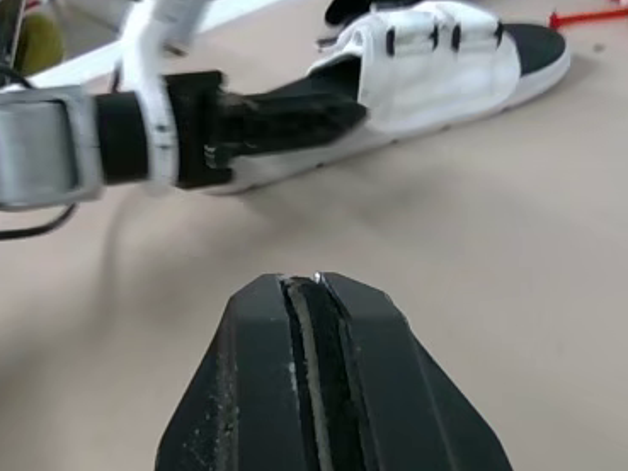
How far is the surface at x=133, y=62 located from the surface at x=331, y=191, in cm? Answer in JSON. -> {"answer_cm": 12.8}
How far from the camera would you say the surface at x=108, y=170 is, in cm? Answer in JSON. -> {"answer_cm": 31.9}
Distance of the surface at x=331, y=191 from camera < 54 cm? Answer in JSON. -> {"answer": true}
